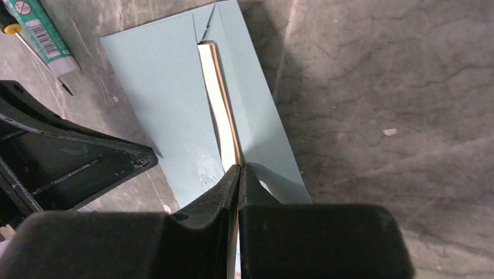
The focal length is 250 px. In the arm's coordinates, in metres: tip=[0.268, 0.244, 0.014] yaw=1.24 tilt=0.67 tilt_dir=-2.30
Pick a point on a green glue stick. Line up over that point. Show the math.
Green glue stick: at (28, 11)
Going straight down, the gripper lands at: (245, 167)
Gap right in the image: about -0.191 m
Gap up in the image: about 0.070 m
Image right, in the arm's axes = (cos(yaw), sin(yaw)) = (cos(1.24), sin(1.24)) = (0.325, 0.946)
Image up, in the arm's axes = (-sin(yaw), cos(yaw)) = (-0.946, 0.325)
Move = gap right * image right + gap up * image up = -0.191 * (0.325, 0.946) + 0.070 * (-0.946, 0.325) = (-0.128, -0.158) m
New position = tip + move = (0.268, 0.244) + (-0.128, -0.158) = (0.140, 0.086) m
Distance to move = sqrt((-0.128)^2 + (-0.158)^2) = 0.203 m
Already lined up (within 0.02 m)? 0.203 >= 0.02, so no
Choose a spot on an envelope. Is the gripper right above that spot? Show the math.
Envelope: at (151, 50)
Going straight down, the gripper lands at: (245, 167)
Gap right in the image: about -0.064 m
Gap up in the image: about 0.060 m
Image right, in the arm's axes = (cos(yaw), sin(yaw)) = (cos(1.24), sin(1.24)) = (0.325, 0.946)
Image up, in the arm's axes = (-sin(yaw), cos(yaw)) = (-0.946, 0.325)
Move = gap right * image right + gap up * image up = -0.064 * (0.325, 0.946) + 0.060 * (-0.946, 0.325) = (-0.078, -0.041) m
New position = tip + move = (0.268, 0.244) + (-0.078, -0.041) = (0.190, 0.203) m
Distance to move = sqrt((-0.078)^2 + (-0.041)^2) = 0.088 m
Lined up (within 0.02 m)? 0.088 >= 0.02, so no
